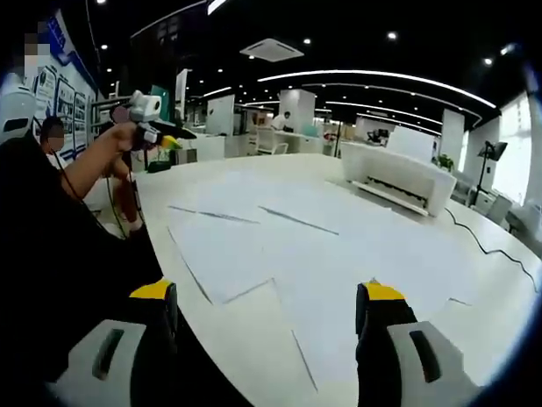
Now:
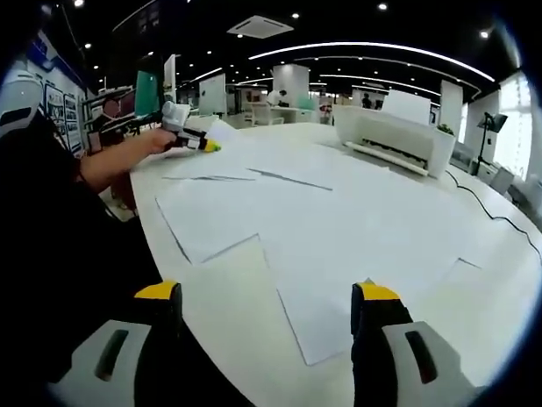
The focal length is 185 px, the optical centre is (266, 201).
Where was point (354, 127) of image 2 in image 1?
[360, 166]
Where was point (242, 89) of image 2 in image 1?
[248, 111]
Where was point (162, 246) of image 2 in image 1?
[181, 283]
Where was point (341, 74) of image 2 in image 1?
[347, 101]
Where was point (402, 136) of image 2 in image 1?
[405, 176]
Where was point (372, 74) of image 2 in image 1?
[376, 103]
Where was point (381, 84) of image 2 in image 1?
[385, 113]
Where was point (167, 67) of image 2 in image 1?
[178, 81]
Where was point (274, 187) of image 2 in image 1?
[285, 229]
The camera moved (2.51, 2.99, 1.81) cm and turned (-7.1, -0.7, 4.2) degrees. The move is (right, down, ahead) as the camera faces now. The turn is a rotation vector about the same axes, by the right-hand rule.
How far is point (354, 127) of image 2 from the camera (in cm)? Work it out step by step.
Same point in image 1: (360, 166)
Lens distortion: too large to triangulate
Depth by eye ≈ 51.6 cm
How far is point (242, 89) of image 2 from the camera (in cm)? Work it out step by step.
Same point in image 1: (248, 111)
Lens distortion: too large to triangulate
Depth by eye ≈ 504.8 cm
